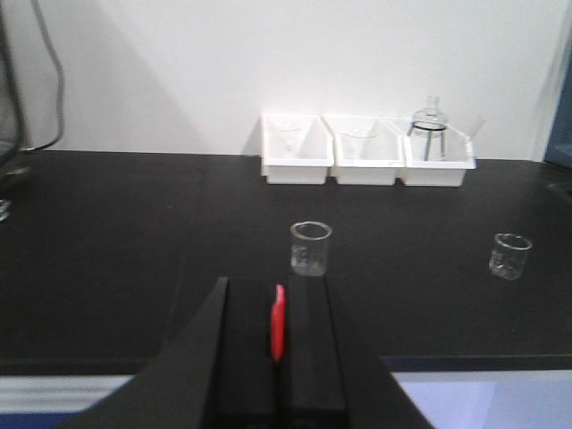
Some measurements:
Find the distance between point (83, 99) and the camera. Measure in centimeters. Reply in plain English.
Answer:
In this image, the depth of point (83, 99) is roughly 108.0 centimeters.
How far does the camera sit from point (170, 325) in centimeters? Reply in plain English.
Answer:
Measured from the camera, point (170, 325) is 54.5 centimeters away.
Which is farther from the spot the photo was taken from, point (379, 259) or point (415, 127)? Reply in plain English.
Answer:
Comparing point (415, 127) and point (379, 259), the more distant object is point (415, 127).
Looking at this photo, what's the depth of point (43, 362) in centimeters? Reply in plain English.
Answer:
Point (43, 362) is at a depth of 48.7 centimeters.
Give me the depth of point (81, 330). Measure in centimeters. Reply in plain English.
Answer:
The range from the camera to point (81, 330) is 53.4 centimeters.
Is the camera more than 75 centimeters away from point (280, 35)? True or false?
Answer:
true
